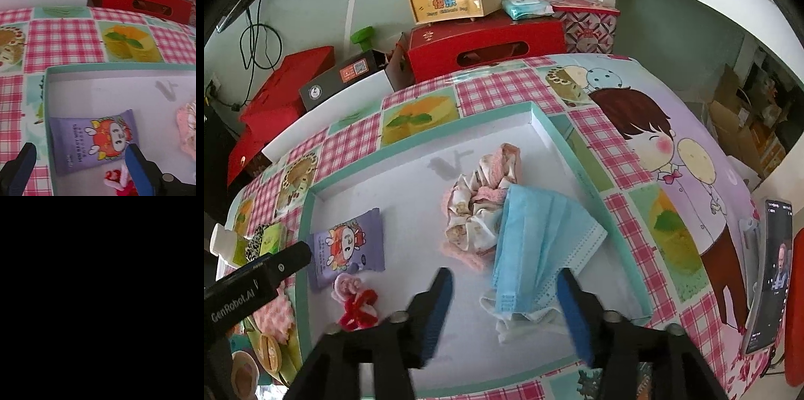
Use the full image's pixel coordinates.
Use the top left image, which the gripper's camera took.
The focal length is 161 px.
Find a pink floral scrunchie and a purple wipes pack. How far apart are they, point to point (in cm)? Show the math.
Pink floral scrunchie: at (194, 127), depth: about 17.9 cm
Purple wipes pack: at (93, 140), depth: about 16.9 cm
Gap in the image plane: about 14.4 cm
Depth gap = 17.9 - 16.9 = 1.0 cm
Distance = sqrt(gap in the image plane^2 + depth gap^2) = sqrt(14.4^2 + 1.0^2) = 14.4 cm
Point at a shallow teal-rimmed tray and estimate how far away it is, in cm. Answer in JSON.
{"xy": [47, 114], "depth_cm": 17.1}
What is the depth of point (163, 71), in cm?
23.0
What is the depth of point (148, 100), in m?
0.217
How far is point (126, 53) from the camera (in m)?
0.256
